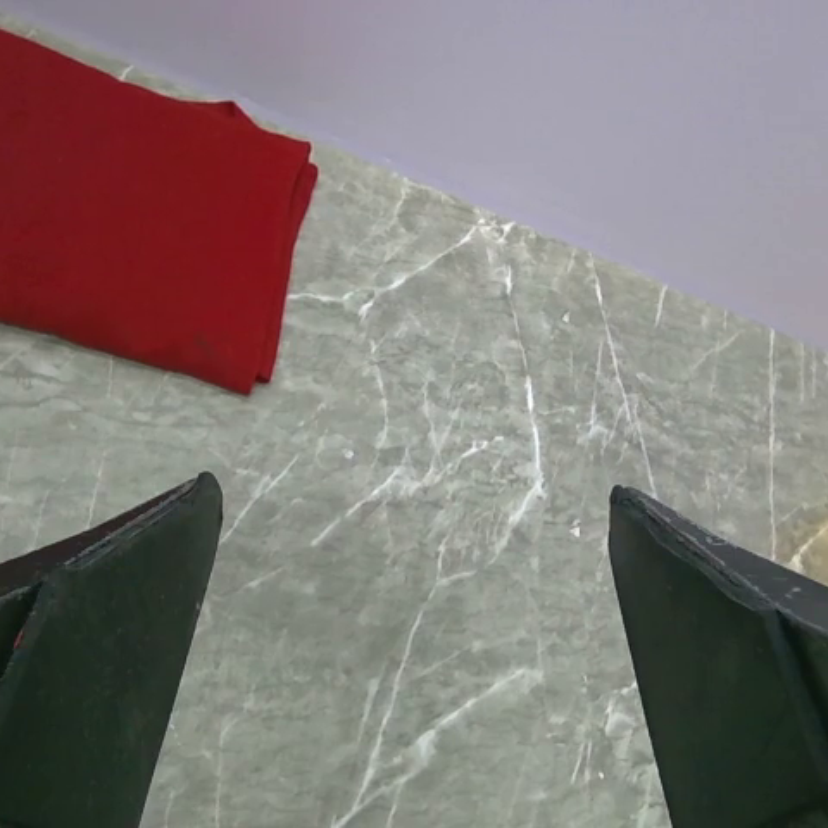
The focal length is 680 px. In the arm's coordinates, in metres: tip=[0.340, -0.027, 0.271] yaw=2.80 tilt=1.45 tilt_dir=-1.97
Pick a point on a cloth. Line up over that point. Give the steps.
Cloth: at (106, 214)
Spot straight below the gripper: (212, 687)
Offset right in the image: about -0.118 m
Offset up in the image: about 0.257 m
Image right, in the arm's axes = (cos(yaw), sin(yaw)) = (cos(2.80), sin(2.80)) = (-0.942, 0.335)
Image up, in the arm's axes = (-sin(yaw), cos(yaw)) = (-0.335, -0.942)
Move = offset right * image right + offset up * image up = -0.118 * (-0.942, 0.335) + 0.257 * (-0.335, -0.942) = (0.025, -0.282) m
Target = tip + move = (0.340, -0.027) + (0.025, -0.282) = (0.365, -0.309) m
Distance to move = sqrt(0.025^2 + (-0.282)^2) = 0.283 m
Lined up already (within 0.02 m)? 0.283 >= 0.02, so no
